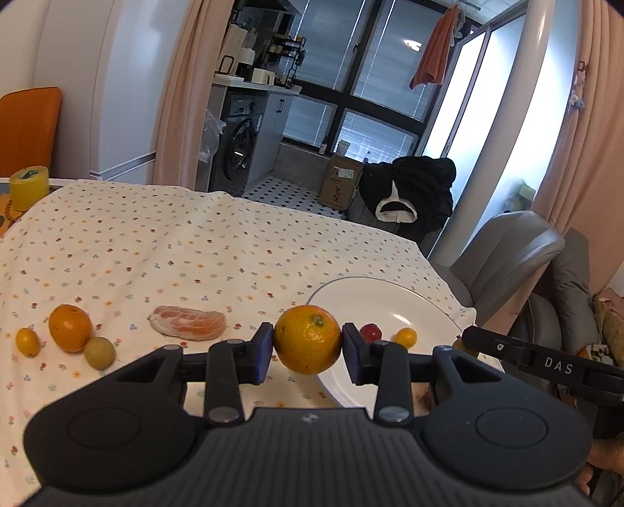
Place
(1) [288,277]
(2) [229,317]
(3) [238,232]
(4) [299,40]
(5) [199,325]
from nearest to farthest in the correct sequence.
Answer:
(5) [199,325], (2) [229,317], (1) [288,277], (3) [238,232], (4) [299,40]

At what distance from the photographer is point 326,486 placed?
39mm

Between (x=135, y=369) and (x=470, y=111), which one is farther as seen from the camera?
(x=470, y=111)

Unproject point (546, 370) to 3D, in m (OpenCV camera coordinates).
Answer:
(0.141, 0.065, 0.121)

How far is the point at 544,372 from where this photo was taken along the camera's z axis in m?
0.122

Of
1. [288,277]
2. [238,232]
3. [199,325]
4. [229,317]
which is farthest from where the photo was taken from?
[238,232]

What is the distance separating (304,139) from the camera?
8.868ft

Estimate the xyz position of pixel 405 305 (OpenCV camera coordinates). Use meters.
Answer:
(0.118, 0.055, 0.345)

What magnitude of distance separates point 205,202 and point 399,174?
0.955 m

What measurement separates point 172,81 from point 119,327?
3.513 feet

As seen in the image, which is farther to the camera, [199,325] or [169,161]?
[169,161]

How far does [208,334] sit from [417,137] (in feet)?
9.012

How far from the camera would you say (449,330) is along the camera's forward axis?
0.319 m

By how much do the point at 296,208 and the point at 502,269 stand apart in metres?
1.690

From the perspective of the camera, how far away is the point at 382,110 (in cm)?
239.0

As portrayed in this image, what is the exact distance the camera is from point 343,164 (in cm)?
244.5

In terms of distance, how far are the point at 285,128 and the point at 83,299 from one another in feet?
9.164

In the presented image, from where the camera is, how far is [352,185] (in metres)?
2.419

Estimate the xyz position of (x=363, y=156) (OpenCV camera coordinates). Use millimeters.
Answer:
(521, -1023, 2672)

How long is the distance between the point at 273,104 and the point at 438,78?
1257 millimetres

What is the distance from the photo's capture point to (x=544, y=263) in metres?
0.736

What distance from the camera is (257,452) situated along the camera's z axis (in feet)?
0.155

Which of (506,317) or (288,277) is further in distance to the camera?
(506,317)
